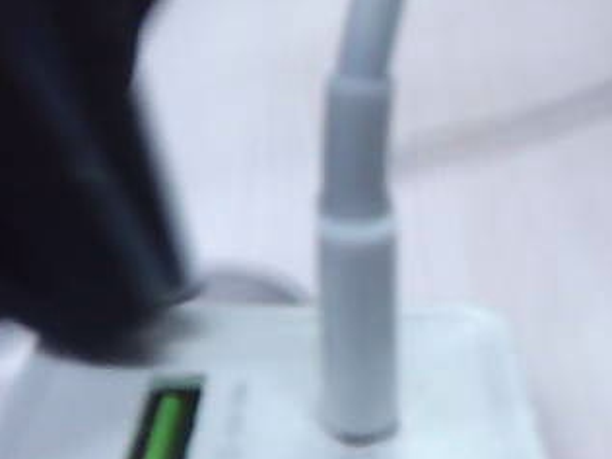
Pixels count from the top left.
closer: the spot at <562, 43> or the spot at <41, 53>:
spot at <41, 53>
depth separation the spot at <111, 105> to the spot at <556, 448> (centimeters):
14.1
proximity winner the spot at <375, 94> vs the spot at <597, 146>:
spot at <375, 94>
Euclidean the spot at <10, 22>–the spot at <556, 448> (centimeters):
18.6
